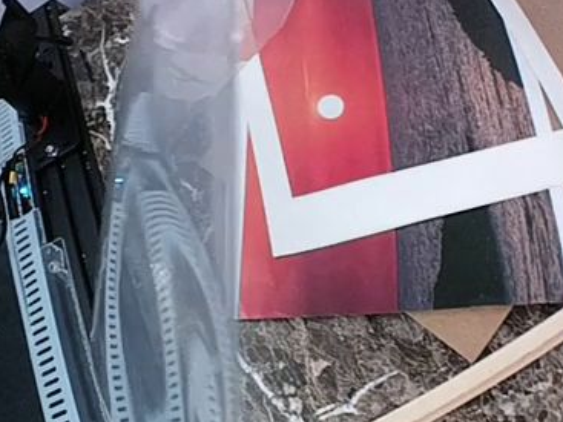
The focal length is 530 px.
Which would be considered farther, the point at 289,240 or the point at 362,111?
the point at 362,111

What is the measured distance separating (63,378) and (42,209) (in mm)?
189

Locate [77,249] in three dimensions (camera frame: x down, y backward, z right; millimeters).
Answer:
(36, -492, -201)

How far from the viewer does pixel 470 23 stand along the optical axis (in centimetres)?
49.1

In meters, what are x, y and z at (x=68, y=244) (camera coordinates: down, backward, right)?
(0.032, -0.496, -0.213)

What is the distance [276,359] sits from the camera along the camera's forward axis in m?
0.41

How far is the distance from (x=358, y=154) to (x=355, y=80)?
82mm

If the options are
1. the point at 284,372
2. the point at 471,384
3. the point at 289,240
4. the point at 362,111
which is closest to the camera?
the point at 471,384

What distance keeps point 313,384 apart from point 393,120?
239mm

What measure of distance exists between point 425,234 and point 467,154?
83 mm

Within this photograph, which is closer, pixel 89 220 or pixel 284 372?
pixel 284 372

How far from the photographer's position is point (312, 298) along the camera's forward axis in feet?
1.36

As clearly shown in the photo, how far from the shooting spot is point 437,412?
34.8 cm

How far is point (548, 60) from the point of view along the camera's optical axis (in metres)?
0.45

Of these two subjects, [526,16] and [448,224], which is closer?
[448,224]

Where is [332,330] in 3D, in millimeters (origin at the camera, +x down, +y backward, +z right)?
(93, -405, 41)

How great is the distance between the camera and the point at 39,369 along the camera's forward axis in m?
0.45

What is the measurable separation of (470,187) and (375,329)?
5.56 inches

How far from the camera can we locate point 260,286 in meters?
0.43

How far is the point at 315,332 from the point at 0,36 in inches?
16.03

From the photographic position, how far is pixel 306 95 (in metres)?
0.50

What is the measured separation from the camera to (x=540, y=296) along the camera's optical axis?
36.4 cm

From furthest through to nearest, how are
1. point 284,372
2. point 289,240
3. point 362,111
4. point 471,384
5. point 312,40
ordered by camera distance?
point 312,40 > point 362,111 > point 289,240 > point 284,372 > point 471,384
